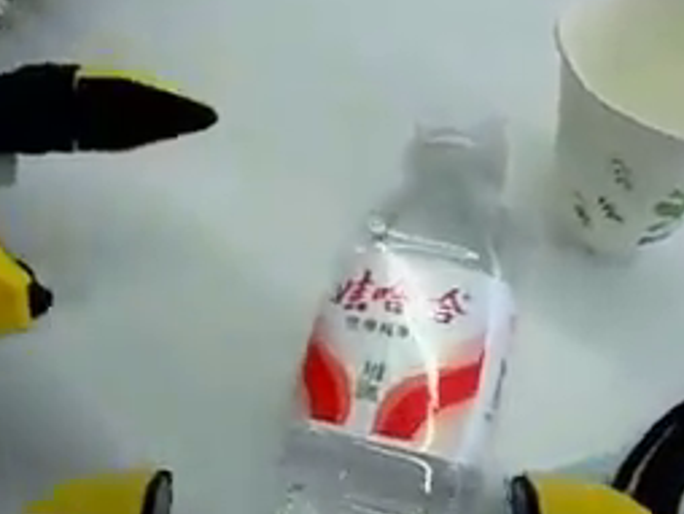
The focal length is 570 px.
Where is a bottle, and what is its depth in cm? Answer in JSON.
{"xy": [410, 335], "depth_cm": 13.2}
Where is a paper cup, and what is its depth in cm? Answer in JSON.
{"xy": [663, 71], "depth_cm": 13.6}
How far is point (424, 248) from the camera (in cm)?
14.6
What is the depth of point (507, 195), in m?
0.211
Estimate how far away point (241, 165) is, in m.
0.241
